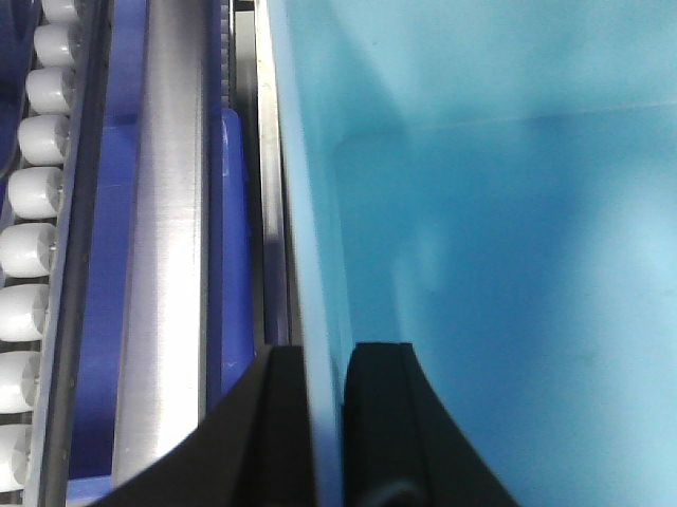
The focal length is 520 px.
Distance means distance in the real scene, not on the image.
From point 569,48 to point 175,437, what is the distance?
0.21 meters

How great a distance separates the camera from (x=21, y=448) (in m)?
0.25

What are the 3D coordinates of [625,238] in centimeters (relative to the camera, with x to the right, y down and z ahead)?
(11.4, 0.3, 19.9)

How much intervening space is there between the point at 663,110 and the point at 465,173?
0.279 feet

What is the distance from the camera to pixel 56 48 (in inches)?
13.36

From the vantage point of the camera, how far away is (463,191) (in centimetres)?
20.9

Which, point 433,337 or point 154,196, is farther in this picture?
point 154,196

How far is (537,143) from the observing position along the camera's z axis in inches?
8.37

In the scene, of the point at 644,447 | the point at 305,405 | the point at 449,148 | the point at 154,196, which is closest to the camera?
the point at 305,405

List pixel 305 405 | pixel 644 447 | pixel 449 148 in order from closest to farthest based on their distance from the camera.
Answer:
pixel 305 405, pixel 644 447, pixel 449 148

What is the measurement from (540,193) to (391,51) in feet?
0.27

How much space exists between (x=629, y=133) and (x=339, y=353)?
0.18 m

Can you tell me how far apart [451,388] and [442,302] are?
31 mm

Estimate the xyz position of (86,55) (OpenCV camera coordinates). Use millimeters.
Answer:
(-158, -116, 348)

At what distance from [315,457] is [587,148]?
0.598 feet

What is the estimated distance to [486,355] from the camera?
192mm

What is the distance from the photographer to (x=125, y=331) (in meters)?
0.24

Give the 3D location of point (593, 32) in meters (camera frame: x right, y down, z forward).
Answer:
(0.093, -0.069, 0.182)

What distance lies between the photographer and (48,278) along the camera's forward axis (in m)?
0.29

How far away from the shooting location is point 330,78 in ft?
0.59

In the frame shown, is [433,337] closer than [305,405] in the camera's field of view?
No

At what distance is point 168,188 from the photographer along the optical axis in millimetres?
264

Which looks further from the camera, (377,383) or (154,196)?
(154,196)
